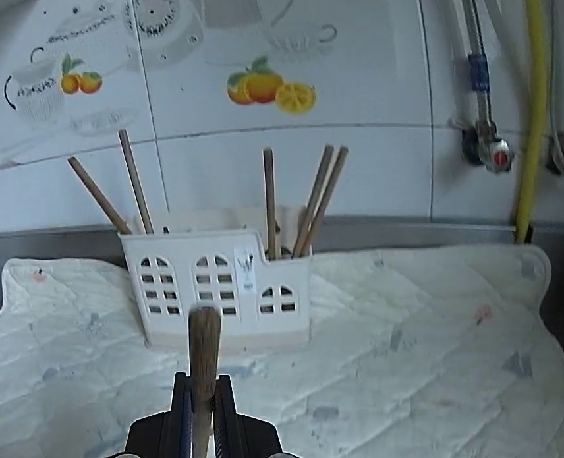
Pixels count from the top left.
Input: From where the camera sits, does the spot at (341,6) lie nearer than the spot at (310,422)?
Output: No.
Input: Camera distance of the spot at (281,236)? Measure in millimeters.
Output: 446
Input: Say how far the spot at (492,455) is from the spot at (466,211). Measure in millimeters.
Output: 284
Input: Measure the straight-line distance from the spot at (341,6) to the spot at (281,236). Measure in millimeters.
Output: 271
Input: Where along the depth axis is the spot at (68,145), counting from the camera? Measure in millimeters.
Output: 497
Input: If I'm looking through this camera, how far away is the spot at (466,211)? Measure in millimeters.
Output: 464
